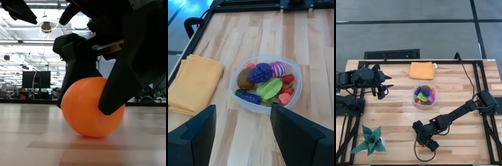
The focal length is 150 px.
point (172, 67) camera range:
165.5 centimeters.
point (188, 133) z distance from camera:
6.0 centimeters.
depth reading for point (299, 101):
40.6 centimeters.
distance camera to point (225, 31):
60.4 centimeters.
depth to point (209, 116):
8.1 centimeters.
